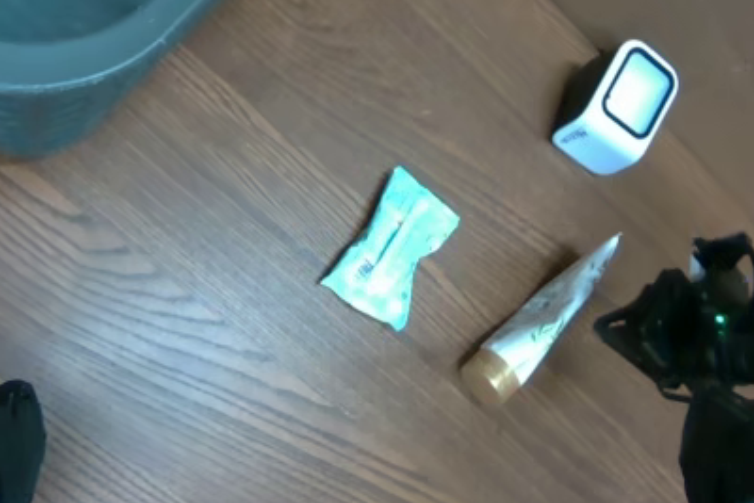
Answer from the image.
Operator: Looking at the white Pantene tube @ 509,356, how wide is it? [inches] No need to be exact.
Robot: Approximately 2 in.
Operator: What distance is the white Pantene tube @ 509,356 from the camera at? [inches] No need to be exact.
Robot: Estimated at 22 in.
